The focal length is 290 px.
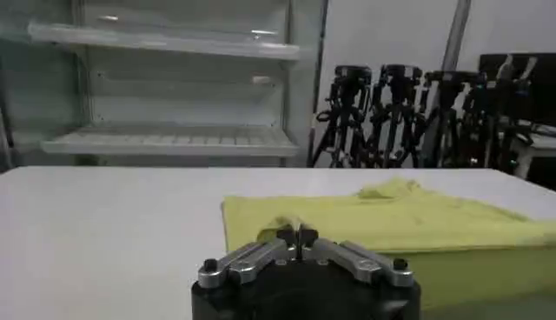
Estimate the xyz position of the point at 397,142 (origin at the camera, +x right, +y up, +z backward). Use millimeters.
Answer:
(635, 115, -1533)

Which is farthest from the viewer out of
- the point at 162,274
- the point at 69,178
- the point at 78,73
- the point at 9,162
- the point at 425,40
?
the point at 425,40

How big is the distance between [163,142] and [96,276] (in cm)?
82.7

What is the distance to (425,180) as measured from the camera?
691 mm

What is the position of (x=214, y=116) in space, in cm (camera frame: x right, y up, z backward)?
(-31.9, 23.4, -141.5)

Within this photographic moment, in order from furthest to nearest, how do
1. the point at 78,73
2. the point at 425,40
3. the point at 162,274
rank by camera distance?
the point at 425,40 → the point at 78,73 → the point at 162,274

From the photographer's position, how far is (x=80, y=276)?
30.7 cm

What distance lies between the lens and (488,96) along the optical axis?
1.46m

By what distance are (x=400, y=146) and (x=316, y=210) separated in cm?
123.4

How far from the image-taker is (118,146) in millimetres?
1010

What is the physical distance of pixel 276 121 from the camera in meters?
1.49

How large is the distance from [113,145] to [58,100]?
0.34m

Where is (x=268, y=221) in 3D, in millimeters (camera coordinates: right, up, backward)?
(-16, -87, -432)

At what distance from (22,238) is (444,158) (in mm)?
1607

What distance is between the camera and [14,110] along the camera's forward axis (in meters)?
0.87

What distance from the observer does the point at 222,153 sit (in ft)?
3.54

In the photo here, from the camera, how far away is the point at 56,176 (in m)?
0.56

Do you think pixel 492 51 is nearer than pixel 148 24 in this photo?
No

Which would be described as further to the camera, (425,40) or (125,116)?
(425,40)

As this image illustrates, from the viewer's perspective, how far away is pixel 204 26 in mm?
1332

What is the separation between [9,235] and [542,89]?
210.1cm

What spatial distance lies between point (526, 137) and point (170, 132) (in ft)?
5.24
